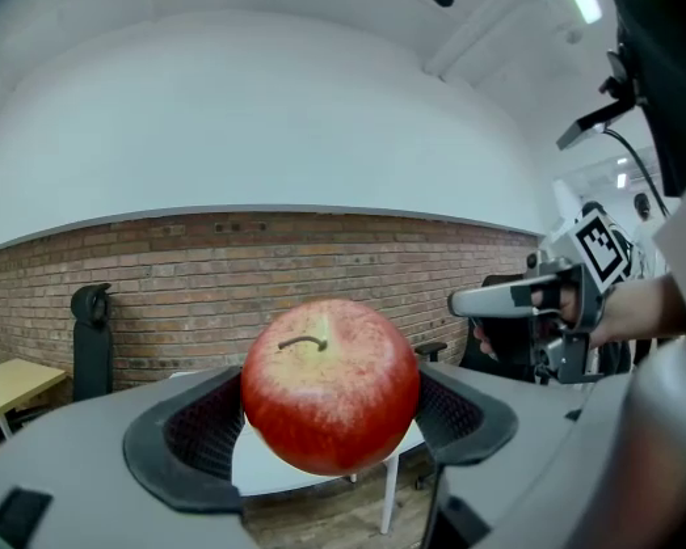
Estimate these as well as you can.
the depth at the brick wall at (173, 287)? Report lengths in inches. 25.8 inches
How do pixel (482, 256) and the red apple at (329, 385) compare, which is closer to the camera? The red apple at (329, 385)
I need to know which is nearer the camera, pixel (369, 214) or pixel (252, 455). Pixel (252, 455)
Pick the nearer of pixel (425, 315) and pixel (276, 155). Pixel (276, 155)
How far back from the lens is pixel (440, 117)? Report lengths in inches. 42.6 inches
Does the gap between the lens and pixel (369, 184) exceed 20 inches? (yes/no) Yes
